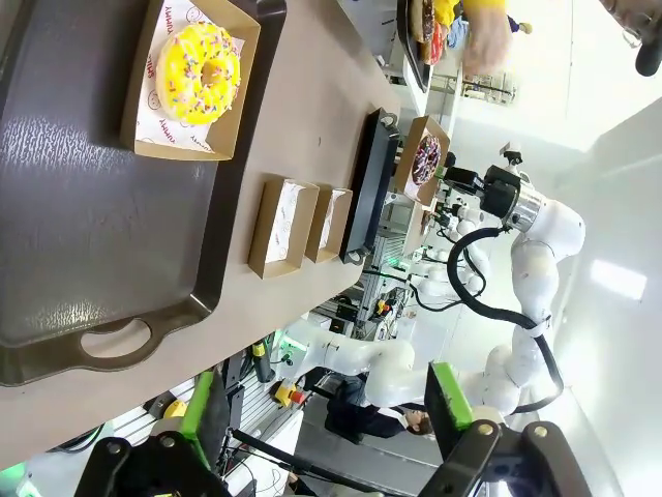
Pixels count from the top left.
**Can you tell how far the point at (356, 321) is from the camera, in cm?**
Roughly 279.5 centimetres

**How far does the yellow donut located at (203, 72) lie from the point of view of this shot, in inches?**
Roughly 11.4 inches

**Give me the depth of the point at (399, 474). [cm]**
Roughly 327.3 centimetres

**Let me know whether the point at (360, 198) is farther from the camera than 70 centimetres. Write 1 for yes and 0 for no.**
1

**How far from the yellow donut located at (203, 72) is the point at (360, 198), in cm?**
Roughly 66.3 centimetres

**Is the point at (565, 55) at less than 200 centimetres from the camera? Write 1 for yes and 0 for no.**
0

